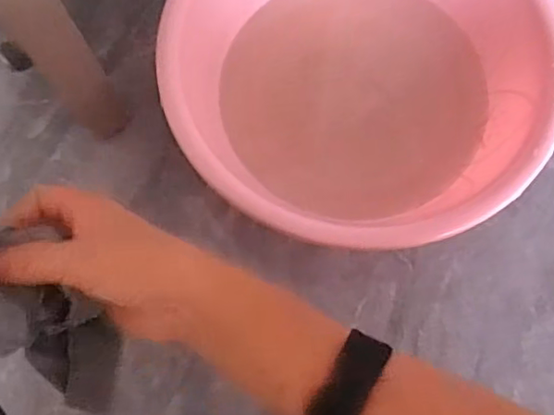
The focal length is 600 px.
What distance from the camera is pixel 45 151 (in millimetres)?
644

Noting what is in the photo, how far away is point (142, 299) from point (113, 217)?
5.0 cm

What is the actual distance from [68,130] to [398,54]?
1.224ft

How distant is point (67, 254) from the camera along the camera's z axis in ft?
1.076

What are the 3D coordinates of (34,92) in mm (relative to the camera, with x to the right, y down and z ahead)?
(-267, -127, 657)

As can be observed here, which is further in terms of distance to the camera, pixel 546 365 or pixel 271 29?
pixel 271 29

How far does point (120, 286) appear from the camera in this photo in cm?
32.1

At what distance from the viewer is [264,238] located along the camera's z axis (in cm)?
60.5

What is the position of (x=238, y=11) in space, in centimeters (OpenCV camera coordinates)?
(-4.2, -21.2, 63.9)

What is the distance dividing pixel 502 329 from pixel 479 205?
15.3 centimetres

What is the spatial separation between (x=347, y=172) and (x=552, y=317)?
0.801ft

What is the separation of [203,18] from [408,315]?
353 millimetres

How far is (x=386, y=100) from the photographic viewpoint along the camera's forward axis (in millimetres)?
647

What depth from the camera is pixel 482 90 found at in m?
0.638

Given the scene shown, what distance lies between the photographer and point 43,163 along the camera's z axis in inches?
25.22

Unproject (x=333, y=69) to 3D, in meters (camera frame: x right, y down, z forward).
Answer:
(0.063, -0.154, 0.662)

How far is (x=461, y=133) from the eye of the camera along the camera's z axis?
0.620 m

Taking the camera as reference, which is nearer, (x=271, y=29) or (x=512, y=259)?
(x=512, y=259)

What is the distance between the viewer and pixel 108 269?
1.060 ft

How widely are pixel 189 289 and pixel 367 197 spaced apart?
13.12 inches

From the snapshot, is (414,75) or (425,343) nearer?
(425,343)
